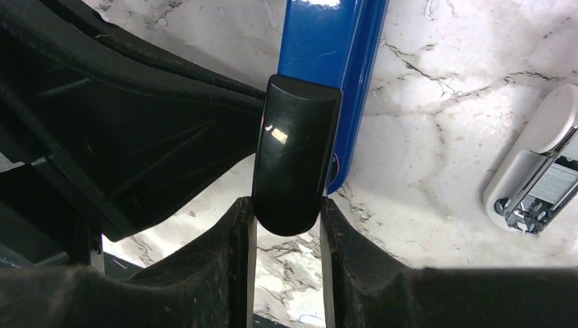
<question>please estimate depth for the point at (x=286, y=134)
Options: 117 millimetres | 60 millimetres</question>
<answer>117 millimetres</answer>
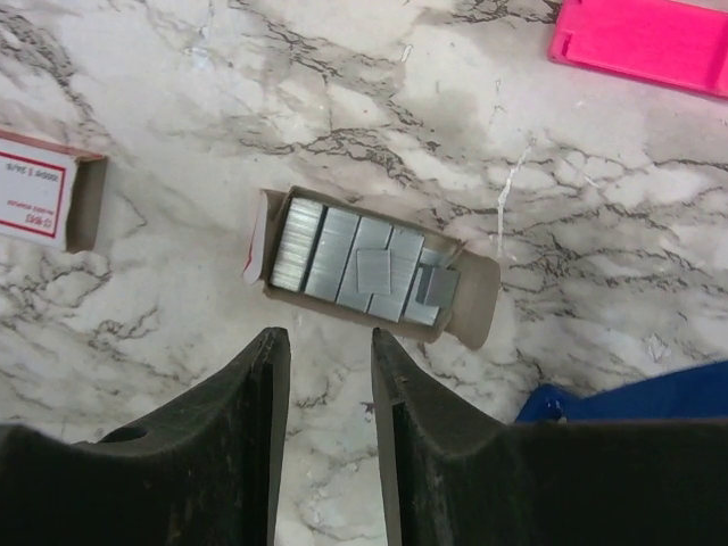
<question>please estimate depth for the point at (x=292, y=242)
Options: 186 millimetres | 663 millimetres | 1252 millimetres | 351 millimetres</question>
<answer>186 millimetres</answer>
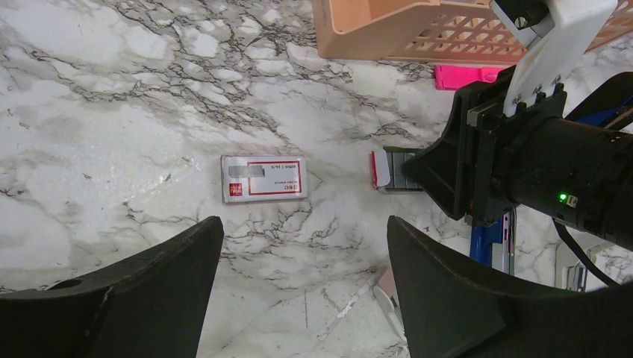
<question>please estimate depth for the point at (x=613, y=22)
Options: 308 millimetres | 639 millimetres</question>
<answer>308 millimetres</answer>
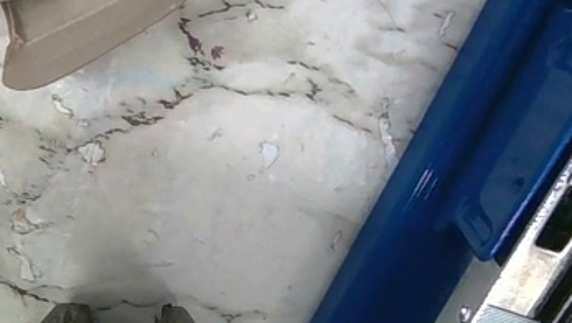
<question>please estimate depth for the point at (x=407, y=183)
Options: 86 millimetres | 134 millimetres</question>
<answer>134 millimetres</answer>
